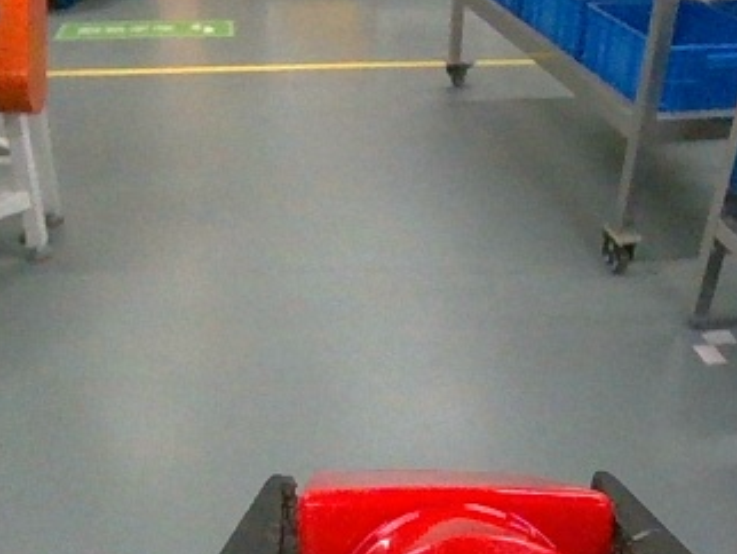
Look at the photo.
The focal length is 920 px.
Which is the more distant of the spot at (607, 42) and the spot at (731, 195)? The spot at (607, 42).
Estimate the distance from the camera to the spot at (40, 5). 1.99 m.
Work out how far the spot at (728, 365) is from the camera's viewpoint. 1.95 m.
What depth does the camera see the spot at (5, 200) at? 2.18 m.
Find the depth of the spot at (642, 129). 2.12 m.
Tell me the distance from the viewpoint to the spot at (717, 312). 2.14 m.
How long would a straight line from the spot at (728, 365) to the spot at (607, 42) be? 0.88 m.
